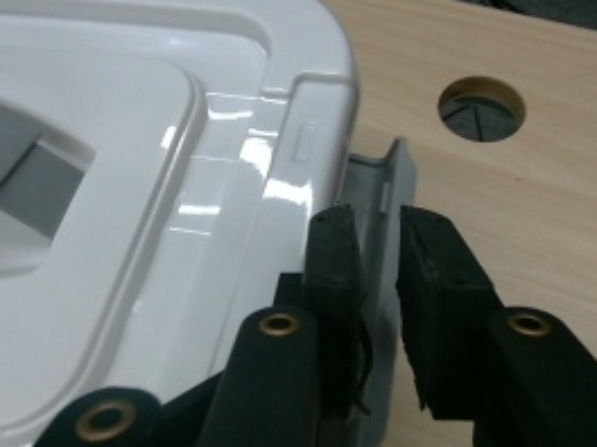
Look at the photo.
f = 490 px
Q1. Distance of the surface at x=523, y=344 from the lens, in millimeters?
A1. It's about 65 millimeters away.

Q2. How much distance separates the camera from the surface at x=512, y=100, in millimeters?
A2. I'd say 286 millimeters.

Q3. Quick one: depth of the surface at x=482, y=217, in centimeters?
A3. The camera is 24.5 centimeters from the surface at x=482, y=217.

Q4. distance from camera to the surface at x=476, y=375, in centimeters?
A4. About 7.5 centimeters from the camera.

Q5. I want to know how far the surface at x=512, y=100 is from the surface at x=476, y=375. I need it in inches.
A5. About 10.0 inches apart.

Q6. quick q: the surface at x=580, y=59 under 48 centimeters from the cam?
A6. Yes

